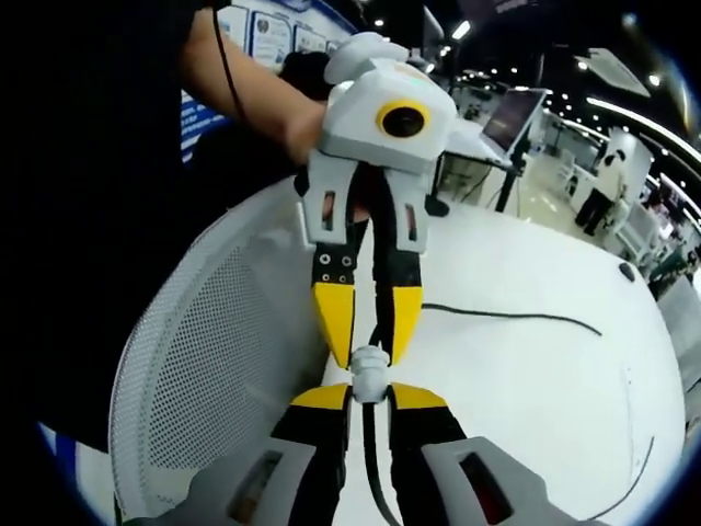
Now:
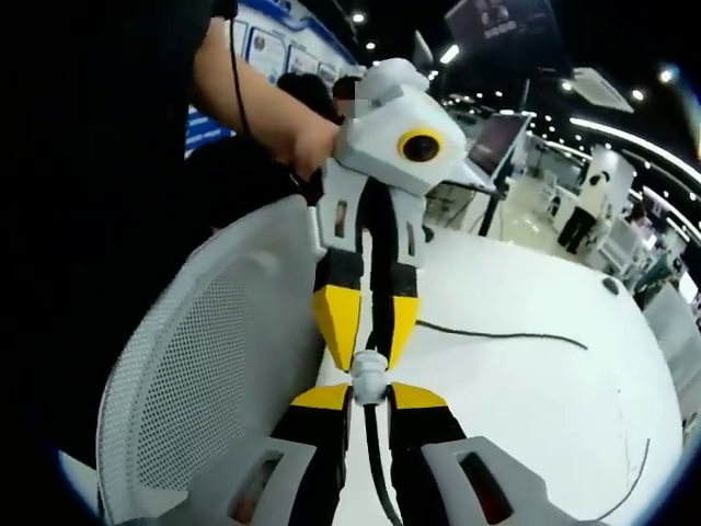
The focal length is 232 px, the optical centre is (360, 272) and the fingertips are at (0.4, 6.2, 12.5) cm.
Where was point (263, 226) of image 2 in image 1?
[273, 203]
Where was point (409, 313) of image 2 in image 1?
[411, 303]
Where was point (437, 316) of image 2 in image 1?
[449, 296]
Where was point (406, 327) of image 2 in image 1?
[410, 317]
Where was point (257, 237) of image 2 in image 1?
[266, 216]
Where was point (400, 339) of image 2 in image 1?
[403, 331]
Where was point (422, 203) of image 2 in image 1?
[422, 181]
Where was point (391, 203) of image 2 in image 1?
[387, 185]
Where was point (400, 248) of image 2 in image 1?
[399, 233]
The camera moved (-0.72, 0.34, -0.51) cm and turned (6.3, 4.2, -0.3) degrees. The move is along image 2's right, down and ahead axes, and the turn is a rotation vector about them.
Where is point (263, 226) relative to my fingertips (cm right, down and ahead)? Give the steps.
Same point in image 1: (273, 203)
Lens distortion: small
With the camera's turn undone = (273, 203) rotated by (-6.3, -4.2, 0.3) degrees = (256, 228)
Disparity in x = 256 − 263 = -7 px, too small to triangulate
Depth ≈ 26.0 cm
Right of the camera ≈ -11.8 cm
Down from the camera ≈ -5.6 cm
From the fingertips = (right, down, depth) − fingertips = (-11.8, -5.6, 26.0) − (0.4, 6.2, 12.5) = (-12.2, -11.8, 13.5) cm
Between the fingers? no
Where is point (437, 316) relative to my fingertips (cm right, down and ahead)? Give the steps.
Same point in image 1: (449, 296)
Lens distortion: small
With the camera's turn undone = (449, 296) rotated by (-6.3, -4.2, 0.3) degrees = (431, 322)
Disparity in x = 431 − 437 = -6 px, too small to triangulate
Depth ≈ 35.7 cm
Right of the camera ≈ 12.5 cm
Down from the camera ≈ 7.1 cm
From the fingertips = (right, down, depth) − fingertips = (12.5, 7.1, 35.7) − (0.4, 6.2, 12.5) = (12.1, 0.9, 23.2) cm
Between the fingers? no
